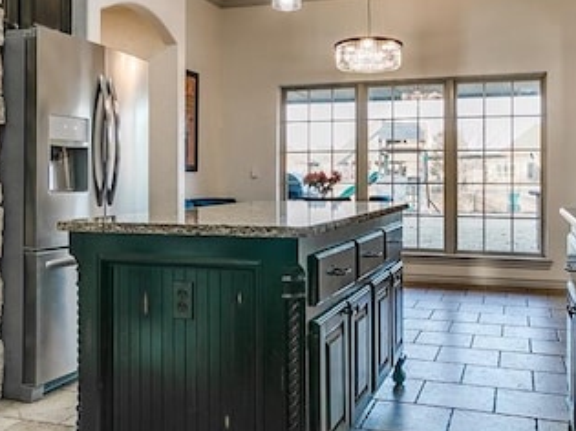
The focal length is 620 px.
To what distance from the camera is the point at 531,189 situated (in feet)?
20.0

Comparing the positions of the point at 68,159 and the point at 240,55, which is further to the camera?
the point at 240,55

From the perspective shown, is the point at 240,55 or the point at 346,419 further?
the point at 240,55

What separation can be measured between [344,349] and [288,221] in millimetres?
595

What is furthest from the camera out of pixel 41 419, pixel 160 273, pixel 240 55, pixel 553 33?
pixel 240 55

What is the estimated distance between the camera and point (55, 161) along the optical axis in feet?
11.1

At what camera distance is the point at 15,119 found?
3.22 meters

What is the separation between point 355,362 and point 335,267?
48cm

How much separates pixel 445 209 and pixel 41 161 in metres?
4.32

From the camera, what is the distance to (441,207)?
21.1 feet

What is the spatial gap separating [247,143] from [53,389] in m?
4.12

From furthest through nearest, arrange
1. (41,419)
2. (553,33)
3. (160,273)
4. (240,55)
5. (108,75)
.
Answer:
(240,55) → (553,33) → (108,75) → (41,419) → (160,273)

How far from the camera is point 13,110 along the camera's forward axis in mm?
3223

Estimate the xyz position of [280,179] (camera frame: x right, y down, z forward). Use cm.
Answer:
(-7, -42, 706)

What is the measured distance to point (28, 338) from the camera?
3.29m

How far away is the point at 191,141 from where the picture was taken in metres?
6.52

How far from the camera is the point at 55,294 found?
3.36 m

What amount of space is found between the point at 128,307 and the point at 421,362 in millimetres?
2239

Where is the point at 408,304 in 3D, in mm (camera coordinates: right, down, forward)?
(1062, 759, 5430)

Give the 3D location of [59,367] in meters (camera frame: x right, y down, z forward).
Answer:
(-1.20, 0.79, 3.43)

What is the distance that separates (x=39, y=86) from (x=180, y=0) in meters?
2.21

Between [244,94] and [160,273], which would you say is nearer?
[160,273]

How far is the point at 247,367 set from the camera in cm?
199
